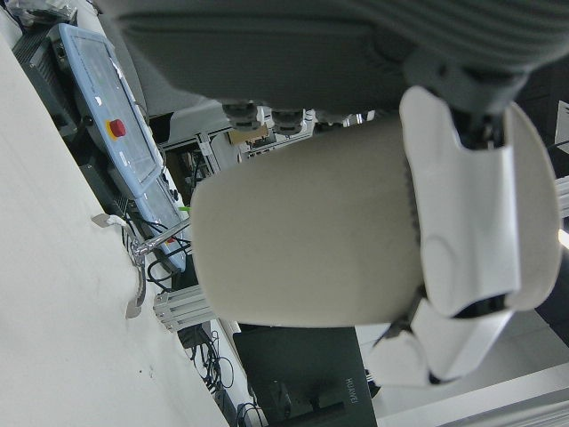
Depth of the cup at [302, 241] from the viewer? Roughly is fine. around 11 centimeters
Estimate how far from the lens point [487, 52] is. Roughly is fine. around 6 centimeters
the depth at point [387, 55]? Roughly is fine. around 8 centimeters
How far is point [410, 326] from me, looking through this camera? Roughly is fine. around 10 centimeters
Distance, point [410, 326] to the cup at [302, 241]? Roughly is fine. around 3 centimeters
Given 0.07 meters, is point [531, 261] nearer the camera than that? no
